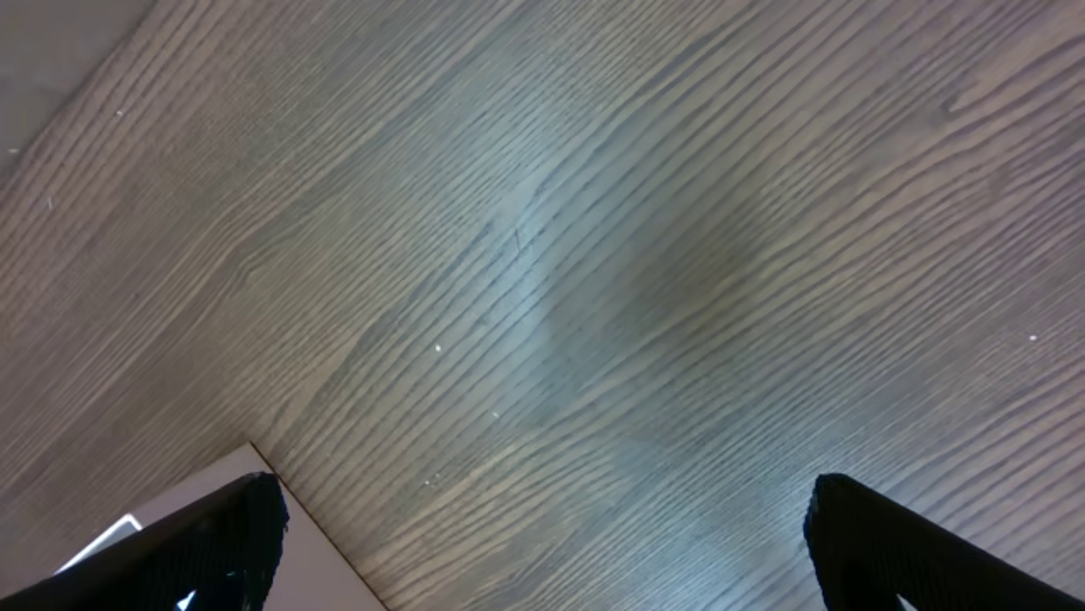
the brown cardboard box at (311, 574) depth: 0.360 meters.
